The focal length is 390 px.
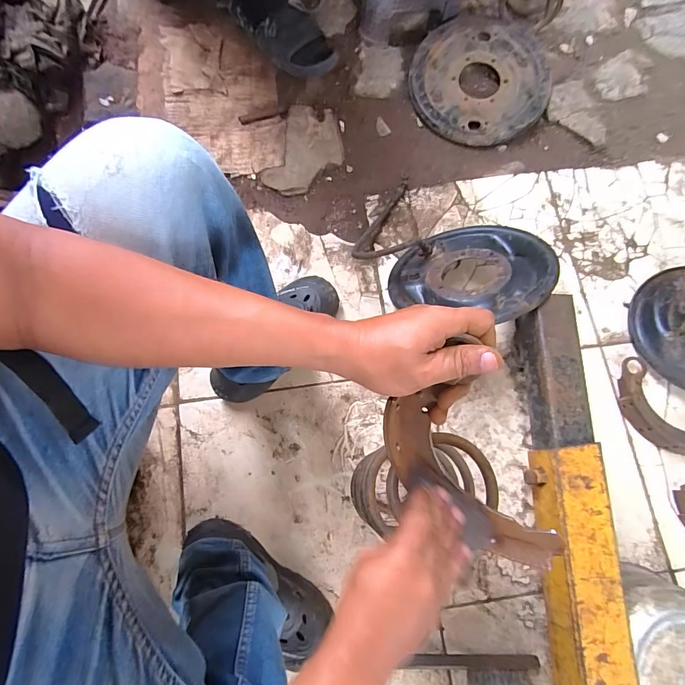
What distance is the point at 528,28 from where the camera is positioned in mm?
924

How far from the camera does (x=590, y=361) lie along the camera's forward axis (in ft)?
2.451

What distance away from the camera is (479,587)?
60.9cm

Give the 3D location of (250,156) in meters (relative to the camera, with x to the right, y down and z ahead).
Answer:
(-0.194, -0.380, 0.847)

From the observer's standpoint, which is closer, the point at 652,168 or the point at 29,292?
the point at 29,292

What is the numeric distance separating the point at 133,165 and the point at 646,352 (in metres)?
0.848

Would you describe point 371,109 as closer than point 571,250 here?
No

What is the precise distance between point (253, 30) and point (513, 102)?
58.2 cm

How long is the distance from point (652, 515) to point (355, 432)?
1.752ft

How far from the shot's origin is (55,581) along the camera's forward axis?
280 millimetres

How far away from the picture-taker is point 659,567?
621 millimetres

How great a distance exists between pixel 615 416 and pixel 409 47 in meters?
0.925

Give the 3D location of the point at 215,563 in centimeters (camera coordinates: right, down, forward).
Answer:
(-17.3, 30.2, 49.5)

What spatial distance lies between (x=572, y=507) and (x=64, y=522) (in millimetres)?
575

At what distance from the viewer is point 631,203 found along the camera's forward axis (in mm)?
848

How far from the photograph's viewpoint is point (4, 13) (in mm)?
821

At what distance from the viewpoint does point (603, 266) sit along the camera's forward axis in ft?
2.661

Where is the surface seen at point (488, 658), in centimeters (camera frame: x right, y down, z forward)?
(22.4, 48.8, 55.3)

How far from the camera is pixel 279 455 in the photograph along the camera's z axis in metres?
0.670

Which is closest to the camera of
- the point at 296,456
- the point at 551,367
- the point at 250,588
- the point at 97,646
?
the point at 97,646

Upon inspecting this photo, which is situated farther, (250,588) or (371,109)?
(371,109)

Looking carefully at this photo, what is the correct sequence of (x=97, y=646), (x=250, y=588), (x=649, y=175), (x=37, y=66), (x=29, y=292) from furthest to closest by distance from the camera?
(x=649, y=175), (x=37, y=66), (x=250, y=588), (x=97, y=646), (x=29, y=292)

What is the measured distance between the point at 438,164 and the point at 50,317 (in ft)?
2.680
